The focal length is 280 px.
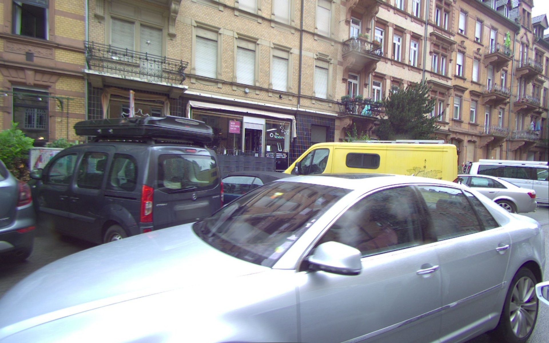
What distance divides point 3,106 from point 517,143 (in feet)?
139

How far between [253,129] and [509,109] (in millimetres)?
29860

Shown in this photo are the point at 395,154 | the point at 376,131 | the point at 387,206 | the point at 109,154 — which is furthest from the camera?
the point at 376,131

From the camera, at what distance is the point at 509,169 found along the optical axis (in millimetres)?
13529

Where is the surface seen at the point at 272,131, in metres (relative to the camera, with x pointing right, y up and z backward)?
(-0.27, 2.81, -19.60)

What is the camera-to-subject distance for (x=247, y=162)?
11.1 meters

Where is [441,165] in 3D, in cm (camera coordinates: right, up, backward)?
(364, 18, -621)

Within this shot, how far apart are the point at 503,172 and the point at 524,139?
24354mm

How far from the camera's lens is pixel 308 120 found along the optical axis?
16784mm

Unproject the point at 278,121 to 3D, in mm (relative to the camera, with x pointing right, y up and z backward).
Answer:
(114, 2806, -15907)

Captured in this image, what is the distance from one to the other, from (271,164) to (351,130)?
7162mm

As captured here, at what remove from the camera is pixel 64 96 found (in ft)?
36.1

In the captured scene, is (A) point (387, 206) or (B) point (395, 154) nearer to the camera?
(A) point (387, 206)

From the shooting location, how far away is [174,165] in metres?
4.23

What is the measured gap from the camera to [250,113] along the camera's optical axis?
593 inches

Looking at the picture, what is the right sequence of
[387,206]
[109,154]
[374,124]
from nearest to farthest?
[387,206] → [109,154] → [374,124]

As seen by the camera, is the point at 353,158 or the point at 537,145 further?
the point at 537,145

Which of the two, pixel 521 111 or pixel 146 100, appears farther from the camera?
pixel 521 111

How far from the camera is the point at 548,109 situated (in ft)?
116

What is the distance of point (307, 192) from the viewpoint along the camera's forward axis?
2.48 metres

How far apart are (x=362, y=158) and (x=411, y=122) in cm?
1080

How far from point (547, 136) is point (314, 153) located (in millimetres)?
39457

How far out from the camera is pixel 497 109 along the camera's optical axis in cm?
2950
